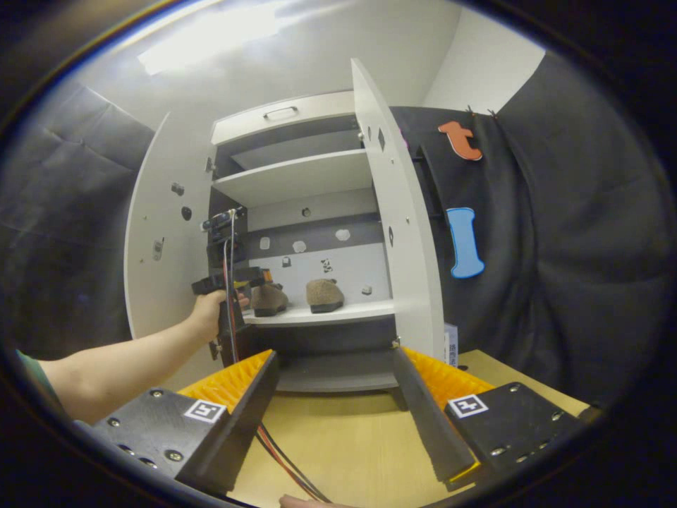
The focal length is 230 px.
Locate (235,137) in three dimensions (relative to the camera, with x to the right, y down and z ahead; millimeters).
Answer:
(-332, -434, 586)

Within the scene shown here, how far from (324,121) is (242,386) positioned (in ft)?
2.430

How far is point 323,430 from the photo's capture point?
416 millimetres

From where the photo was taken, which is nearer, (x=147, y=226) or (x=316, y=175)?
(x=147, y=226)

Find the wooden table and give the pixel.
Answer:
(345, 437)

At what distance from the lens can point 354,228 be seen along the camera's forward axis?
799 millimetres

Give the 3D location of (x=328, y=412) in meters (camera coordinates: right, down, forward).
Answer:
(-0.026, 0.529, 0.512)

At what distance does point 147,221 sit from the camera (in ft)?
1.072

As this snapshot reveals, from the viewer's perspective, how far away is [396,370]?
0.430ft

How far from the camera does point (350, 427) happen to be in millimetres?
420

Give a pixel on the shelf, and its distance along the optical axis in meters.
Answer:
(336, 317), 0.479 meters

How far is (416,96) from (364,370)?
251.5cm

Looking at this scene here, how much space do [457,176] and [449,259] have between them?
1.353 ft

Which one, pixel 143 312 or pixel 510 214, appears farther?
pixel 510 214

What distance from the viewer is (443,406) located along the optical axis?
71mm

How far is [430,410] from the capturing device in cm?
6.9

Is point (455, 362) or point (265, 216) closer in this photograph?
point (455, 362)

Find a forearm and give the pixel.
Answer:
(127, 360)

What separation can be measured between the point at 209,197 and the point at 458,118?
1.206 meters

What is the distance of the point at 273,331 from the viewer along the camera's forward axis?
760mm
